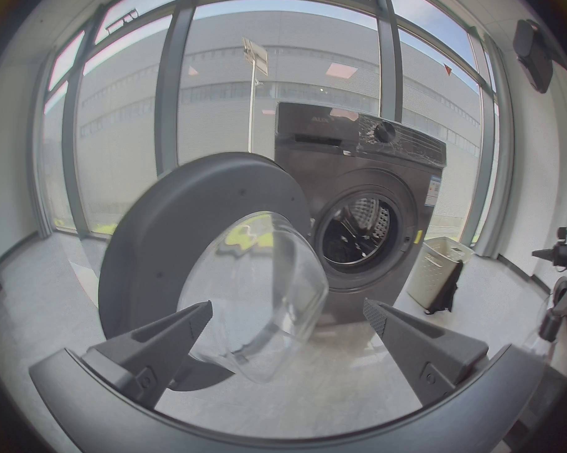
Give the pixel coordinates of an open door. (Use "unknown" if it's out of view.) (204,243)
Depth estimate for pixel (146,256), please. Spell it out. twelve centimetres
